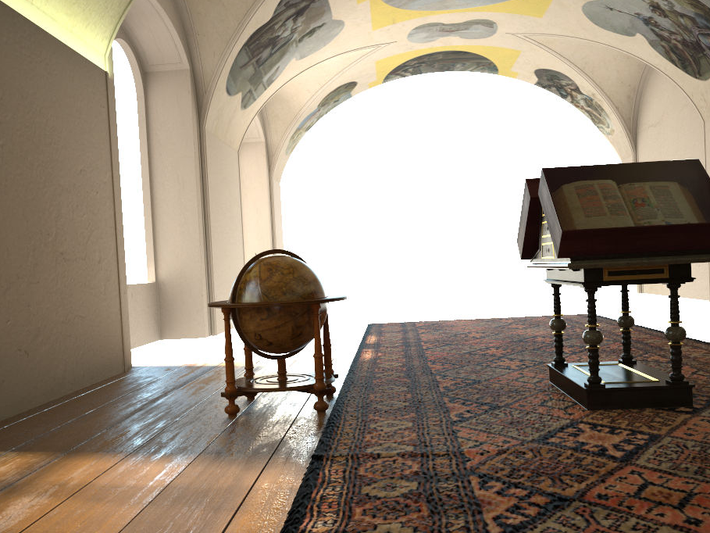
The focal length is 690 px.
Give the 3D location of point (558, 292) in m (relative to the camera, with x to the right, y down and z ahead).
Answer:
(1.94, 0.25, 6.63)

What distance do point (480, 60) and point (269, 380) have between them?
17.7m

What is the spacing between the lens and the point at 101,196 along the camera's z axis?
8800 millimetres

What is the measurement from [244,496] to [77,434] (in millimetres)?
2404

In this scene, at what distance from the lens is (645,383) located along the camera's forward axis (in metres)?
5.51

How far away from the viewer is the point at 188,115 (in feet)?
44.4

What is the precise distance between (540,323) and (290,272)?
7.82m

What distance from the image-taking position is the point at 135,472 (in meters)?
4.39

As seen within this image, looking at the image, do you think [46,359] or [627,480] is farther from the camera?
[46,359]

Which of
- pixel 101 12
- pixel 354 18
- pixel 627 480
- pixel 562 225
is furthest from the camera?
pixel 354 18

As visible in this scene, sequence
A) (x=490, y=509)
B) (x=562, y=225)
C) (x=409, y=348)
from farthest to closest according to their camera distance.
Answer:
(x=409, y=348), (x=562, y=225), (x=490, y=509)

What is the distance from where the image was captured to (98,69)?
895 cm

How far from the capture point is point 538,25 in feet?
59.3

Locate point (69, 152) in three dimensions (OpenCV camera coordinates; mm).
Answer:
(-3289, -1318, 7983)

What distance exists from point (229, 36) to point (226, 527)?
456 inches

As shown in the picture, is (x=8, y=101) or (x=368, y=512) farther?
(x=8, y=101)

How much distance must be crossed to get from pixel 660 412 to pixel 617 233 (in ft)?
4.61

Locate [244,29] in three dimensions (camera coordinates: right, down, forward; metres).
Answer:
(-2.11, -4.50, 13.30)

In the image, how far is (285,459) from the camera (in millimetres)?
4501

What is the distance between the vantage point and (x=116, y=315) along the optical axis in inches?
356

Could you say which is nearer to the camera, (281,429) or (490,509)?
(490,509)

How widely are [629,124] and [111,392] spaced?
1821 centimetres

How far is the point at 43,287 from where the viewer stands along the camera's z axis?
283 inches
